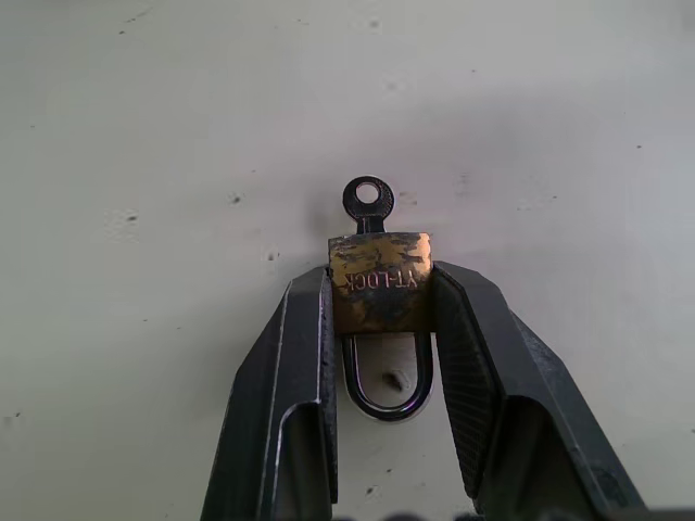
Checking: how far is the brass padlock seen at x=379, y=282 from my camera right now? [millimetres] About 93 millimetres
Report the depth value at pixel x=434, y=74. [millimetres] About 131 millimetres
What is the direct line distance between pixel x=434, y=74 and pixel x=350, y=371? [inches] About 3.7 inches
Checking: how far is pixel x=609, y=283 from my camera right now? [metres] About 0.112 metres
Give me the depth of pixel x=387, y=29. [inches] About 5.4 inches
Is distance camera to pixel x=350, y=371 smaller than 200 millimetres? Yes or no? Yes
